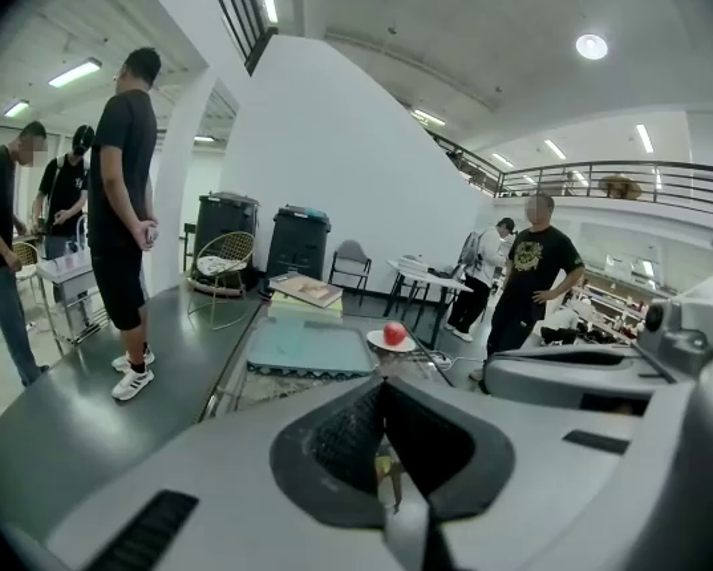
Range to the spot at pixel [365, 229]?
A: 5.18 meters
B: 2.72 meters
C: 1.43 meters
B: 2.72 meters
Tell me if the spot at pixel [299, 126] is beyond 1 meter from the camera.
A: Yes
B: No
A: Yes
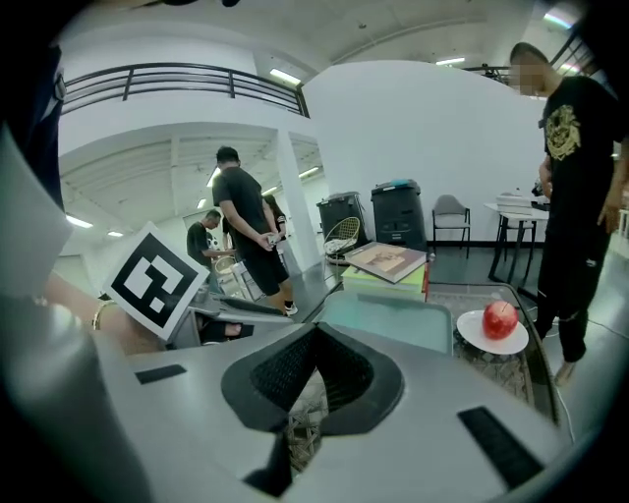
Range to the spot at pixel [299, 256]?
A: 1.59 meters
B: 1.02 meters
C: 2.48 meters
C: 2.48 meters
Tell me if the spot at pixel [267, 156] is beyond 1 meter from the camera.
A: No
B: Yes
B: Yes
